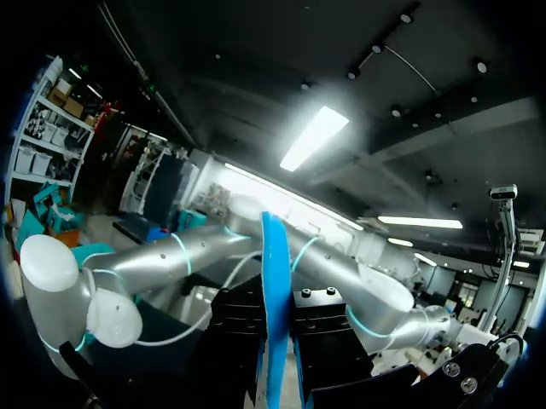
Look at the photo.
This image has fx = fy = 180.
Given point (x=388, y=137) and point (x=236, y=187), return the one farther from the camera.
point (x=236, y=187)

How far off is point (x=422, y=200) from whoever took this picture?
about 273 centimeters

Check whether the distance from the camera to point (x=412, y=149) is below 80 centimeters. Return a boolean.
false

